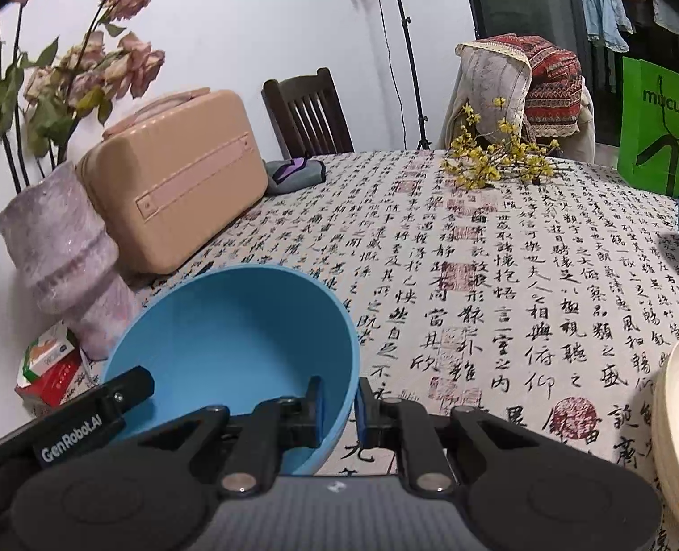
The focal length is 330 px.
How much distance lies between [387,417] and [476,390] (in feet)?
0.577

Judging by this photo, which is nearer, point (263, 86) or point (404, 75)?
point (263, 86)

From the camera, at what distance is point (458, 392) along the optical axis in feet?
0.783

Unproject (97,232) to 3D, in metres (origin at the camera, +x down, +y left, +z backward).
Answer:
(-0.059, 0.291, -0.322)

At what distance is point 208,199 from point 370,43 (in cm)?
161.5

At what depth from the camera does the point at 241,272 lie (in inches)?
7.80

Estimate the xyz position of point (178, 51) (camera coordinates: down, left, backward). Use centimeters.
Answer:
(-53.6, 36.9, -57.9)

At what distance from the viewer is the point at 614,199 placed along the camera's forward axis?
436 mm

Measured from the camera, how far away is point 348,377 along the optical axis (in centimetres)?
14.1

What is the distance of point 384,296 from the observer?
1.145ft

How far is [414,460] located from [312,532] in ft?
0.093

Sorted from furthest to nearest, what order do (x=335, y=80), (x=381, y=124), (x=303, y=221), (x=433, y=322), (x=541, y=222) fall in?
(x=381, y=124)
(x=335, y=80)
(x=303, y=221)
(x=541, y=222)
(x=433, y=322)

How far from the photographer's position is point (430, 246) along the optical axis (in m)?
0.408

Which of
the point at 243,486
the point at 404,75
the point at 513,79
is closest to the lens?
the point at 243,486

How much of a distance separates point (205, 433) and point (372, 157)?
757mm

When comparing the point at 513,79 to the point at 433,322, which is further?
the point at 513,79

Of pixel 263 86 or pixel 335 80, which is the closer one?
pixel 263 86

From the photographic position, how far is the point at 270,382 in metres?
0.201

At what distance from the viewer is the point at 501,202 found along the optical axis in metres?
0.471

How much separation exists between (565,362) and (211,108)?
1.976ft

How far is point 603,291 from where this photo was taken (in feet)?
0.922

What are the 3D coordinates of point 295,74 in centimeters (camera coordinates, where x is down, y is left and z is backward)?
(-70.5, 15.0, -99.6)

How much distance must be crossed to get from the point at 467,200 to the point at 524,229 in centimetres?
11.9
